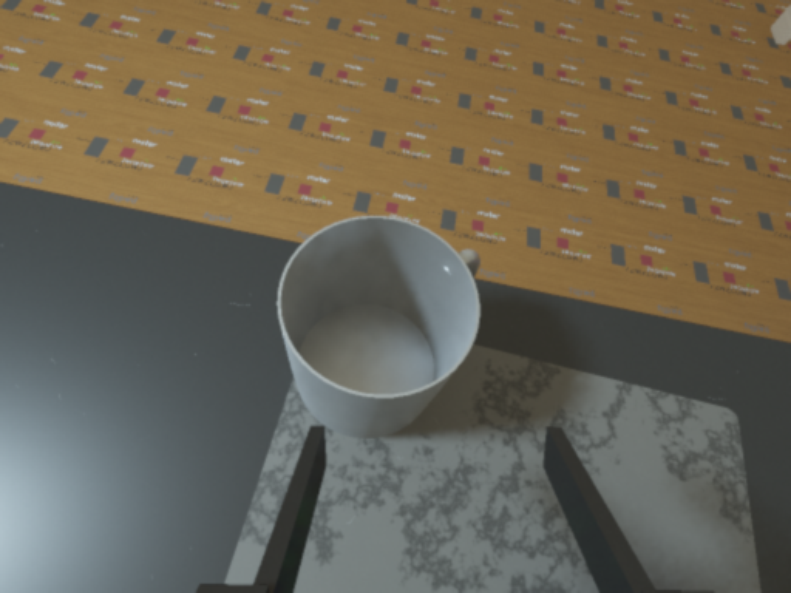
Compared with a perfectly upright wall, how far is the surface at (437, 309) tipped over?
roughly 1 degree

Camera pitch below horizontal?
roughly 62 degrees

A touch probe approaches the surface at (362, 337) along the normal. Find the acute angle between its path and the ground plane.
roughly 90 degrees

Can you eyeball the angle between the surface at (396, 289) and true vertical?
roughly 1 degree

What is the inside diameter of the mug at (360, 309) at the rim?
roughly 96 millimetres

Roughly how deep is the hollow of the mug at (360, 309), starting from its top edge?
roughly 102 millimetres

